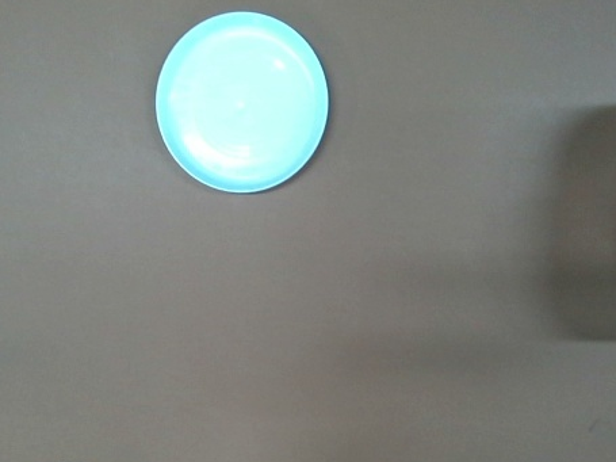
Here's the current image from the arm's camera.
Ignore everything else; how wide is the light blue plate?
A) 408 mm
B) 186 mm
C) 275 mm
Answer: B)
